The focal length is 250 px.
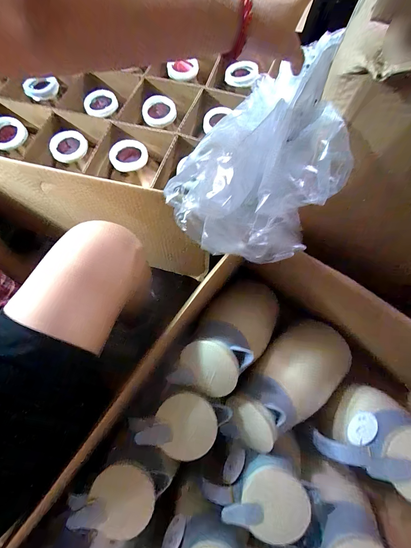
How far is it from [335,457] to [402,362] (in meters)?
0.20

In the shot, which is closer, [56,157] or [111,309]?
[111,309]

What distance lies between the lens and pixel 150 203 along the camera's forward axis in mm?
375

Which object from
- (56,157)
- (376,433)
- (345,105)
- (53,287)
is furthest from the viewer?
(56,157)

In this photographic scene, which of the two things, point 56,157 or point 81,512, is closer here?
point 81,512

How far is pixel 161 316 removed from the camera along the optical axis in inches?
27.36

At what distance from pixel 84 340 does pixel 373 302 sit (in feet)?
1.25

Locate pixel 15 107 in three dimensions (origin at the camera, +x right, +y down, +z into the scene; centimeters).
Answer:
(-32.5, -28.6, 43.2)

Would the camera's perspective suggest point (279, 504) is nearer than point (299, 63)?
Yes

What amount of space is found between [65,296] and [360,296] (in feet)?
1.26

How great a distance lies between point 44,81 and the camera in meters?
0.46

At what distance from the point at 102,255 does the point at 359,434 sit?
0.45 m

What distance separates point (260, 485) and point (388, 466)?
0.16 meters

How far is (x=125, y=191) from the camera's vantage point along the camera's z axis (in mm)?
368

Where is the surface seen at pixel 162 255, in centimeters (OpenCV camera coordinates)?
(-8.4, -3.6, 48.7)

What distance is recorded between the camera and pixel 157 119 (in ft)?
1.40

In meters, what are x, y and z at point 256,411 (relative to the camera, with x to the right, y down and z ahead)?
(0.072, 0.192, 0.351)

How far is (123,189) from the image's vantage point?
36.4 cm

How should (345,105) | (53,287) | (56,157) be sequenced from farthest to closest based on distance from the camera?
(56,157)
(53,287)
(345,105)

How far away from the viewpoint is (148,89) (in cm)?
46.1

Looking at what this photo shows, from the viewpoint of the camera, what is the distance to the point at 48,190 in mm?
414

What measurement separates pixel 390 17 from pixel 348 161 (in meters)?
0.12

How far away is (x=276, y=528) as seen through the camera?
32.4cm
